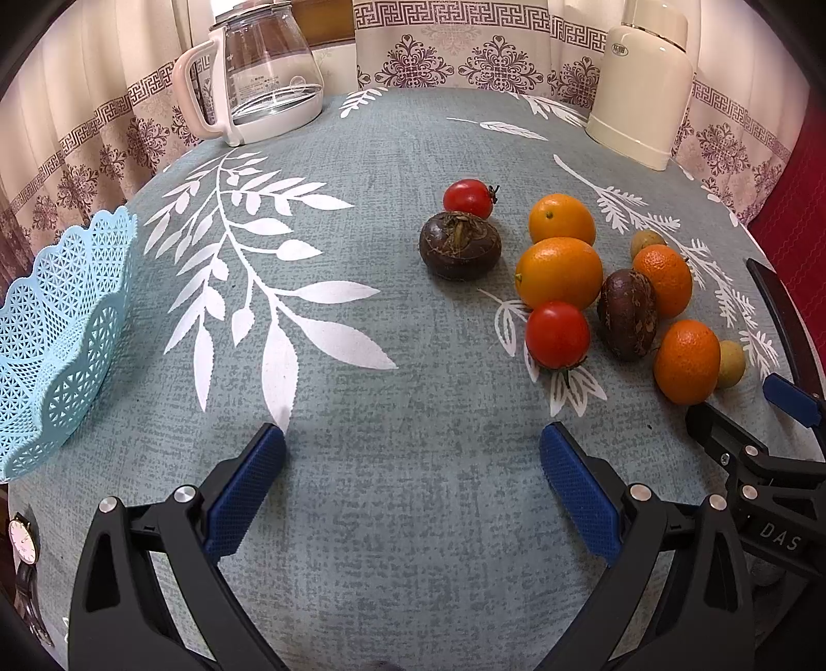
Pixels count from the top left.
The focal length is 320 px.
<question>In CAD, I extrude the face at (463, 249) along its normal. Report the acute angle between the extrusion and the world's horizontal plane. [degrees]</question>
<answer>61 deg</answer>
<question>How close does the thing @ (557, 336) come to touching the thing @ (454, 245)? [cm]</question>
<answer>4 cm</answer>
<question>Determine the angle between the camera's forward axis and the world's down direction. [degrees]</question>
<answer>34 deg</answer>
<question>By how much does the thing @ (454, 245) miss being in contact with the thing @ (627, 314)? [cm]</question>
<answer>5 cm</answer>
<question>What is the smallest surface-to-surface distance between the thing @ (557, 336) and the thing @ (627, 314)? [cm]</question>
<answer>1 cm</answer>
